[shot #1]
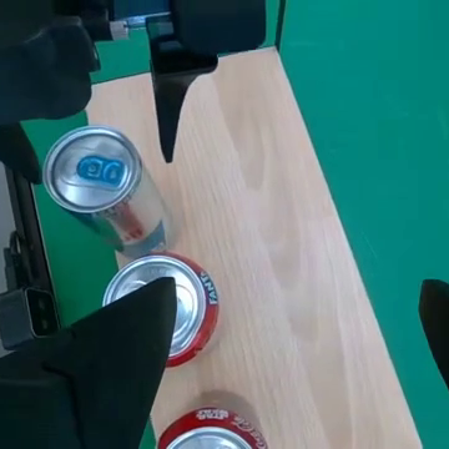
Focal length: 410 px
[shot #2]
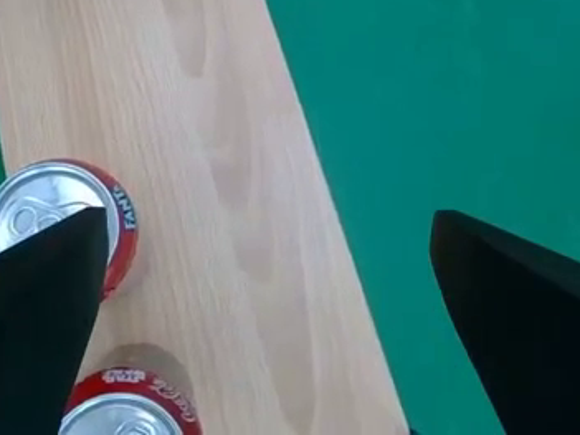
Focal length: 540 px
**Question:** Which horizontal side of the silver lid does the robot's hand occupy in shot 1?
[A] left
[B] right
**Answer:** B

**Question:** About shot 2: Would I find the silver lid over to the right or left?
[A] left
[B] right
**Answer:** A

